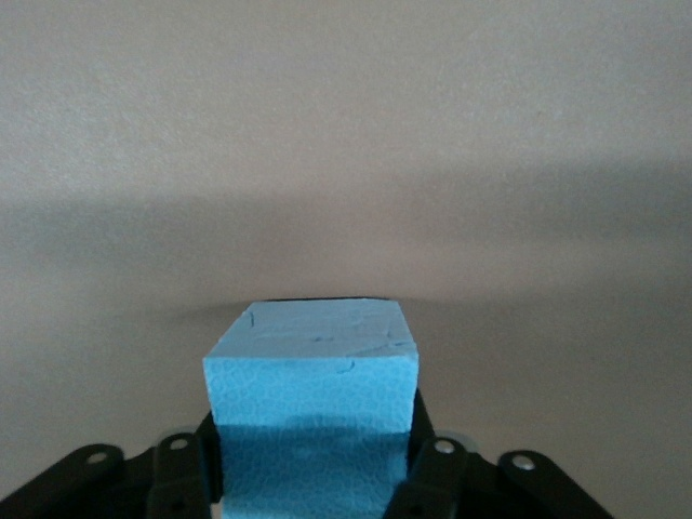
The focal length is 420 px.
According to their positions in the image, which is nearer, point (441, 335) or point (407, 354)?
point (407, 354)

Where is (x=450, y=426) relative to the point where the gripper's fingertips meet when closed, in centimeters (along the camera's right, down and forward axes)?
(5.4, 0.8, 1.7)

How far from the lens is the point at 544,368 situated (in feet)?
0.573

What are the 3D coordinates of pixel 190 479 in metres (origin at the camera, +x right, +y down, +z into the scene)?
(-0.035, 0.048, 0.092)

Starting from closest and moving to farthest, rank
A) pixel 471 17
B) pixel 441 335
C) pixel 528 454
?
1. pixel 528 454
2. pixel 471 17
3. pixel 441 335

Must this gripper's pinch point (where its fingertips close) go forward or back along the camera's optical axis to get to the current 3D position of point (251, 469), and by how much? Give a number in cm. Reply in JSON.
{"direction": "back", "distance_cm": 4.1}

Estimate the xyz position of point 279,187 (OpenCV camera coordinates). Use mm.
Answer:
(-26, -29, 158)

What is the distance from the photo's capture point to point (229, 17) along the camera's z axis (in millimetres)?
146

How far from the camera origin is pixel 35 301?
0.171 meters

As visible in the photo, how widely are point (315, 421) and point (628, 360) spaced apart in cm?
13.8

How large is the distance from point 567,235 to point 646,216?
3.1cm

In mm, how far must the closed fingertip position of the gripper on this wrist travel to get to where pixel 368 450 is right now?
45

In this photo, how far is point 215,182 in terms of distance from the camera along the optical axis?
6.20 inches

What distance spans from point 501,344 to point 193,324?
0.127 metres

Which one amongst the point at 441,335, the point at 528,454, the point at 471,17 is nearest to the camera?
the point at 528,454

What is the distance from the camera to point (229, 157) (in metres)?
0.156

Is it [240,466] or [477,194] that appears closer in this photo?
[240,466]

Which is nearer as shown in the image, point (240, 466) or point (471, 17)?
point (240, 466)

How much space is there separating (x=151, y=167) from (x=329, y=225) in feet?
0.233

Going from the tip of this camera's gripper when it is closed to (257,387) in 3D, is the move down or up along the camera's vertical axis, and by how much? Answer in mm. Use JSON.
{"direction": "up", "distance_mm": 28}

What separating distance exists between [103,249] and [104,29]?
0.081 m

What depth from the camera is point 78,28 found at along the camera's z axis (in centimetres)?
14.9

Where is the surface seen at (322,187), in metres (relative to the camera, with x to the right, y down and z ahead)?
(-0.010, -0.029, 0.158)

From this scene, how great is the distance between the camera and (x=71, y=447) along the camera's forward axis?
18.1 centimetres

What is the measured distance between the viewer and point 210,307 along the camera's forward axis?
0.557 feet

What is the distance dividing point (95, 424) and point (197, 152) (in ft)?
0.417

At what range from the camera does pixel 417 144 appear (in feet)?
0.508
